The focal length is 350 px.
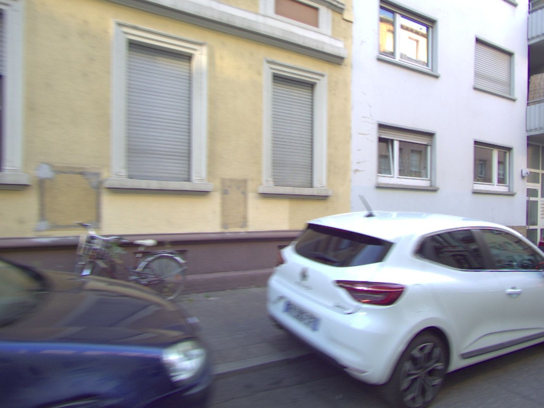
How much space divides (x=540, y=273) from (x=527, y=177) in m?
10.3

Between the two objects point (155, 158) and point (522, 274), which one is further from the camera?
point (155, 158)

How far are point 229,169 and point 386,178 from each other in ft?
12.8

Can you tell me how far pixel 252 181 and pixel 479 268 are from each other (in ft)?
12.8

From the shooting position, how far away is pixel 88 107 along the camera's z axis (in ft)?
16.4

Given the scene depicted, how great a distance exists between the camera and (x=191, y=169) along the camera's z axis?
5.77 meters

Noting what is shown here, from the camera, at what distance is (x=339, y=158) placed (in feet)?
24.0

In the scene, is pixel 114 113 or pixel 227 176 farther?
pixel 227 176

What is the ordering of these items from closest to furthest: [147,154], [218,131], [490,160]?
[147,154], [218,131], [490,160]

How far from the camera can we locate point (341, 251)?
2.89 m

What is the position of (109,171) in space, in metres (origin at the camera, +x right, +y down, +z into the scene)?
(-2.34, -0.44, 5.11)

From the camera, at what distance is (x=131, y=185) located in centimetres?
516

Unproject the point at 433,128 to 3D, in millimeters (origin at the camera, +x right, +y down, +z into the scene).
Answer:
(3993, -1797, 8833)

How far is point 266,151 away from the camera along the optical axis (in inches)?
253

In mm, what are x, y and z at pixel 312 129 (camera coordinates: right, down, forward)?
(816, -1439, 7157)

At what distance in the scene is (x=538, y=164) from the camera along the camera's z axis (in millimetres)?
12202

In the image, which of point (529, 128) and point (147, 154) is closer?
point (147, 154)

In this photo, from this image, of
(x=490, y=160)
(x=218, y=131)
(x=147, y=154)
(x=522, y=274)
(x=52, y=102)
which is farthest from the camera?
(x=490, y=160)

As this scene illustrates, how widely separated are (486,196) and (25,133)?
10.7 meters

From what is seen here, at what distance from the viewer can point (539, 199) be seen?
40.1ft

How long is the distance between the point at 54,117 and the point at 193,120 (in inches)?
76.0

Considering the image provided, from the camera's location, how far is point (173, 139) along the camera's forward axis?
5.78 metres

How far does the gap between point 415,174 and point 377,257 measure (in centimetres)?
690
